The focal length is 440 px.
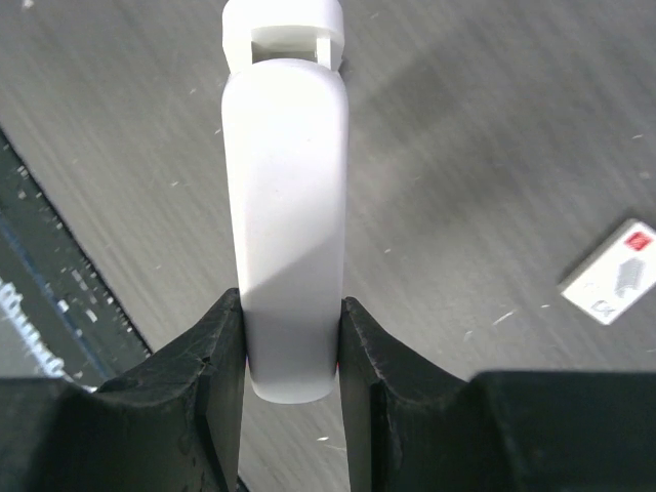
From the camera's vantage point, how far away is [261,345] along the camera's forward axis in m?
0.127

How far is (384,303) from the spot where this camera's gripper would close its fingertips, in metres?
0.173

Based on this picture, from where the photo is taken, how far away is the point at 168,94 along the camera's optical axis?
0.325 meters

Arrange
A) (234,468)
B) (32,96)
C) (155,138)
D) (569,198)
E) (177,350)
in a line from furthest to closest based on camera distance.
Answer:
(32,96)
(155,138)
(569,198)
(234,468)
(177,350)

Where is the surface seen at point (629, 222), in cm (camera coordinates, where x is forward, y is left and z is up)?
(25.2, -16.6, 1.3)

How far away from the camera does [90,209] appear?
14.55 inches

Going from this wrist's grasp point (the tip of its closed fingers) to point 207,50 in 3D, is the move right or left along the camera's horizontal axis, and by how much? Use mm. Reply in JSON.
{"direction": "left", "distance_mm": 73}

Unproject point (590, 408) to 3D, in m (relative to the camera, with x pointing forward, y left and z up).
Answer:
(0.034, -0.020, -0.012)

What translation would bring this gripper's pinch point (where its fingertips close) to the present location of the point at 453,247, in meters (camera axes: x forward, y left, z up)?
(0.143, -0.092, 0.019)

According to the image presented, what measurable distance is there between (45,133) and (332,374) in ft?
1.184

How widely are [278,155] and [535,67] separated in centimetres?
22.0

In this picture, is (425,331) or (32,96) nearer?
(425,331)

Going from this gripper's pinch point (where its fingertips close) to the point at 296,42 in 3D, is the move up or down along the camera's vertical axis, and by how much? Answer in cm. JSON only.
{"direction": "up", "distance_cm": 6.7}

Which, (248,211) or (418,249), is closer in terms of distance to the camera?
(248,211)

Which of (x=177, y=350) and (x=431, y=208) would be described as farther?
(x=431, y=208)

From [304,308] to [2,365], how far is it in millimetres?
481

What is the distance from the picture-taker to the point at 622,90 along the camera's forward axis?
0.248 meters

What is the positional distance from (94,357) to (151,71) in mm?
265

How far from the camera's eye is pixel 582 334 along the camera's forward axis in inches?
11.06

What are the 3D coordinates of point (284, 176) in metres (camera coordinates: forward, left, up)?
(0.099, 0.010, 0.015)

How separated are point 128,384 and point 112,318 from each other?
359 mm

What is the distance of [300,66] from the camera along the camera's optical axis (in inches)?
3.60

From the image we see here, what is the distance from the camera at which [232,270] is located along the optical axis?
1.123ft

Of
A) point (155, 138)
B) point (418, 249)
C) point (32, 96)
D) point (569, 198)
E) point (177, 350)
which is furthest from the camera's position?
point (32, 96)

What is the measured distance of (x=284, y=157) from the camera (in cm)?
9.7

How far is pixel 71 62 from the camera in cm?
34.2

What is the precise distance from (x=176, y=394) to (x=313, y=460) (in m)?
0.335
